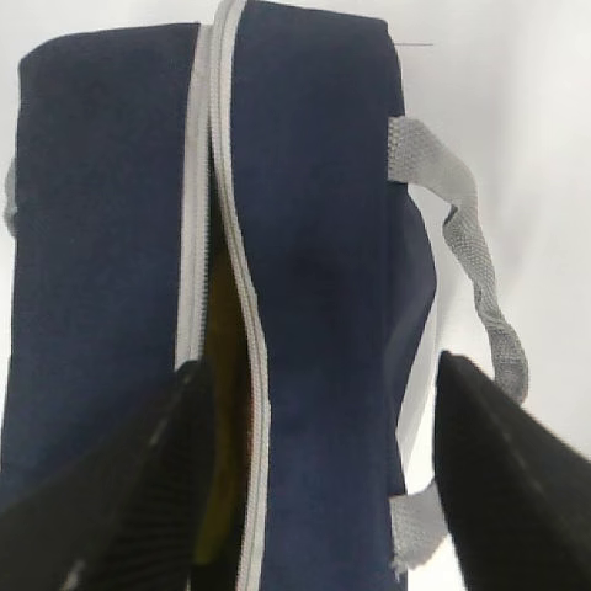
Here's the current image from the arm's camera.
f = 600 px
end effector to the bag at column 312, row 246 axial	41 millimetres.
